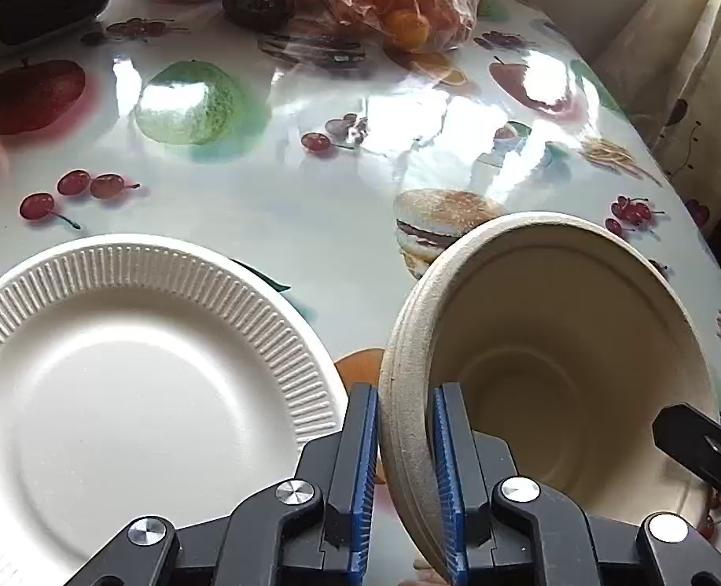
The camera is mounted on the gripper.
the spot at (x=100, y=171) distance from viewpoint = 9.4 inches.
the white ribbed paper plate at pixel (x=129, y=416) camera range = 6.7 inches.
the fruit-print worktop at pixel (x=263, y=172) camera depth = 10.7 inches.
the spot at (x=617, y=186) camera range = 15.1 inches.
